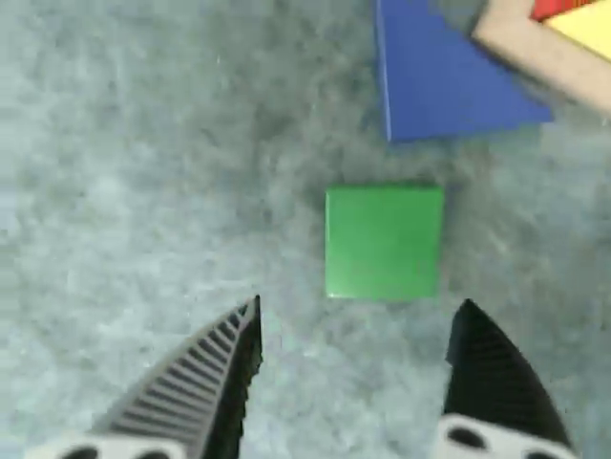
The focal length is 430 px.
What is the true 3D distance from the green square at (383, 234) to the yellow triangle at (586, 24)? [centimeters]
6.8
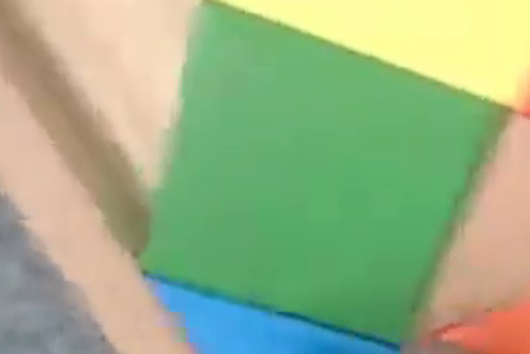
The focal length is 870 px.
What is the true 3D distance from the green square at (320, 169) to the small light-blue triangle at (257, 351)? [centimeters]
2.9
